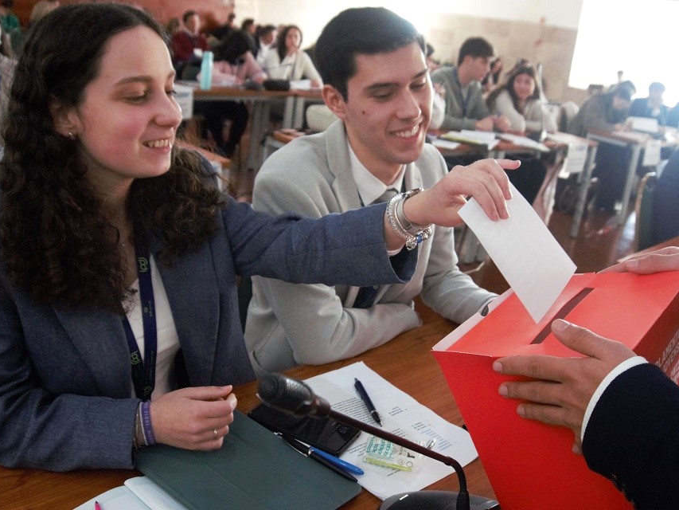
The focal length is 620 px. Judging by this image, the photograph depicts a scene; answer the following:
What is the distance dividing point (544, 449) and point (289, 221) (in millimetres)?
746

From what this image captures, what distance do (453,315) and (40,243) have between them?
3.37ft

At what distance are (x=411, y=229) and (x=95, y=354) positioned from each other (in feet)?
2.05

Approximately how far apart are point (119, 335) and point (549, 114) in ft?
20.3

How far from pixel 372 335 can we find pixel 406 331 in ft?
0.44

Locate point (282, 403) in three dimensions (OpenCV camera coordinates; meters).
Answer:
(-0.06, 0.16, 0.69)

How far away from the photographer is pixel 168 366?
1329 millimetres

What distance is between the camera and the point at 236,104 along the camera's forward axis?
6.97 m

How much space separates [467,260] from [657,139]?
10.5 ft

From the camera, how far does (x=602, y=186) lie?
686cm

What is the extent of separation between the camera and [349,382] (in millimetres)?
1282

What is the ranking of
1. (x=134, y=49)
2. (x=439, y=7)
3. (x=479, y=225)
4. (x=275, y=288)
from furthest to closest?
(x=439, y=7) → (x=275, y=288) → (x=134, y=49) → (x=479, y=225)

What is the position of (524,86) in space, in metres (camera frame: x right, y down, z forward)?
(1.87, -1.71, 6.28)

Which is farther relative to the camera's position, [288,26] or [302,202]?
[288,26]

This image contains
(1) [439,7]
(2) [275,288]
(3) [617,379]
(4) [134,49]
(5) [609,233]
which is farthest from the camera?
(1) [439,7]

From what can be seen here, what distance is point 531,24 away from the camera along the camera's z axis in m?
10.4

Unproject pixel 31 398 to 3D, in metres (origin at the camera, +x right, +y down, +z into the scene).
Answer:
(-0.51, 0.24, 1.04)

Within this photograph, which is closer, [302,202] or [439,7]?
[302,202]

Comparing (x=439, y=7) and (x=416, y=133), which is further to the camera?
(x=439, y=7)

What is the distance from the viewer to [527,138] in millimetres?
5793

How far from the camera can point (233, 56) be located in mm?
7213

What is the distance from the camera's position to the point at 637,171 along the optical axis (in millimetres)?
7305

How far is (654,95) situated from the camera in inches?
311
